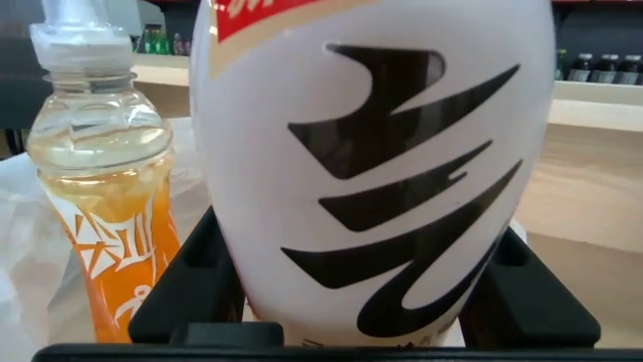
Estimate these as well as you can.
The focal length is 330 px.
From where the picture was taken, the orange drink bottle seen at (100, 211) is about 0.165 metres away.
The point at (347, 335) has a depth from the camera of 0.076 metres.
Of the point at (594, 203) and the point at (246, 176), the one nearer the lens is the point at (246, 176).
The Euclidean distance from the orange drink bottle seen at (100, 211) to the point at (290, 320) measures 0.137 metres.
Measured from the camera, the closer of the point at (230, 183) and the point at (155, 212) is the point at (230, 183).
